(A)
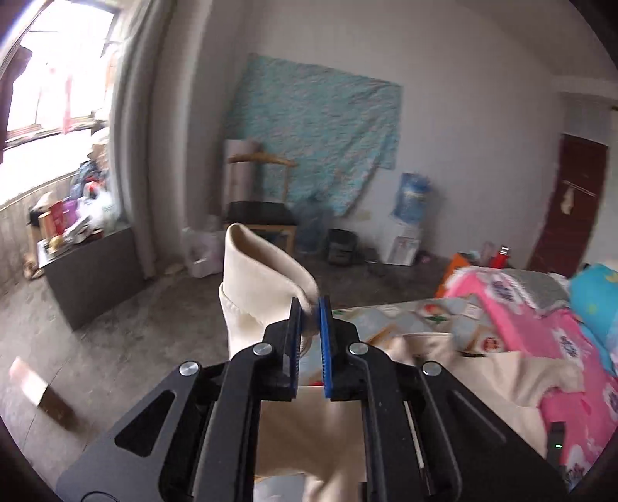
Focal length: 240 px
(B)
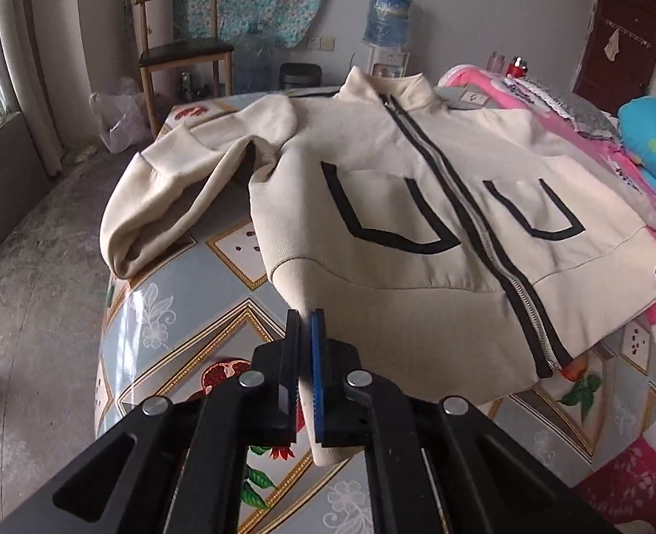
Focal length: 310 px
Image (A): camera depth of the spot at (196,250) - 1.37 m.
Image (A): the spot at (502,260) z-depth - 0.93 m.
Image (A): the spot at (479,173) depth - 1.78 m.
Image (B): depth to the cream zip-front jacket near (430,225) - 0.29 m.
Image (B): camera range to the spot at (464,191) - 0.35 m.
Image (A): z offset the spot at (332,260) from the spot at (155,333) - 0.84 m.
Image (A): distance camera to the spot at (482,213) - 1.95 m.
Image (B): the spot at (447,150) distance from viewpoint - 0.42 m.
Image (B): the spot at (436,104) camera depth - 0.54 m.
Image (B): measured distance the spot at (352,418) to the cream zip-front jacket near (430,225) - 0.25 m.
